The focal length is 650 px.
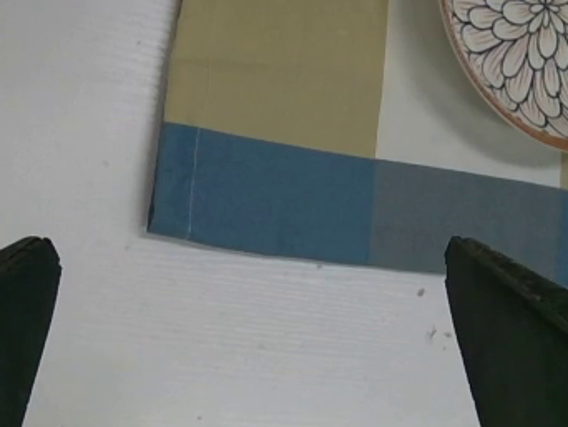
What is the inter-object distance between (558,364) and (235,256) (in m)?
0.28

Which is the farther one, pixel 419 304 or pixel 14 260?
pixel 419 304

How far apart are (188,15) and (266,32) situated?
46 millimetres

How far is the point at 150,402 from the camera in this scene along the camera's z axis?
0.35 meters

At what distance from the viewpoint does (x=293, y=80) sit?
374mm

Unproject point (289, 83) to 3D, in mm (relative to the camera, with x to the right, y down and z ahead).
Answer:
(3, -75, 373)

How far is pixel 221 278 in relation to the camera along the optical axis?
0.36 metres

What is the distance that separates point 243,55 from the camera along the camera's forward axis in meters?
0.36

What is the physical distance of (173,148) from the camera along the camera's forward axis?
13.79 inches

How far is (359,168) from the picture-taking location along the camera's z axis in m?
0.39

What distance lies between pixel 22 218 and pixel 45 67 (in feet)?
0.26

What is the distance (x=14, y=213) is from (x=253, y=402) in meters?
0.17

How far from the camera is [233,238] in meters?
0.36

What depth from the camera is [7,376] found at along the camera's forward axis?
4.82 inches

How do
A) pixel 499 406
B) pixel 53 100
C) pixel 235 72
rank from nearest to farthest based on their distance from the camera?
pixel 499 406
pixel 53 100
pixel 235 72

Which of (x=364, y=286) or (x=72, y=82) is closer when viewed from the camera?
(x=72, y=82)

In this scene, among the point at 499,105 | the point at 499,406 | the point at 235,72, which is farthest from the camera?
the point at 499,105

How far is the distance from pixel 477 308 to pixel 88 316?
0.830ft

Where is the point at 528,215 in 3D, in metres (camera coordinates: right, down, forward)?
(0.160, 0.001, 0.428)

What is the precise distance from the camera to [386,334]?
1.301 ft

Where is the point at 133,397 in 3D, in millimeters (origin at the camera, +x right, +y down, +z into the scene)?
(-80, 97, 347)

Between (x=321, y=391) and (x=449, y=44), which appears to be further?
(x=449, y=44)

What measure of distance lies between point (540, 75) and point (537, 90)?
0.036ft
